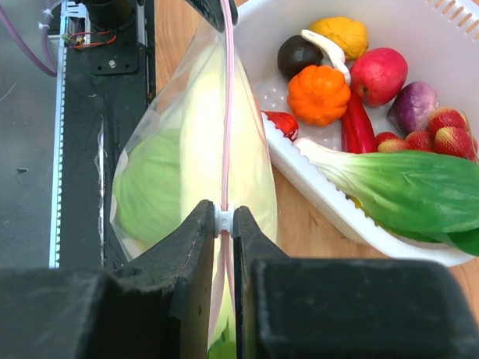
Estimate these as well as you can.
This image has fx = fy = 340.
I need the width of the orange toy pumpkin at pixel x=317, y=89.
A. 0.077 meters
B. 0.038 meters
A

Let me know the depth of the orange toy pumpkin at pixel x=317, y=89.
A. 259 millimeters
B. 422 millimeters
B

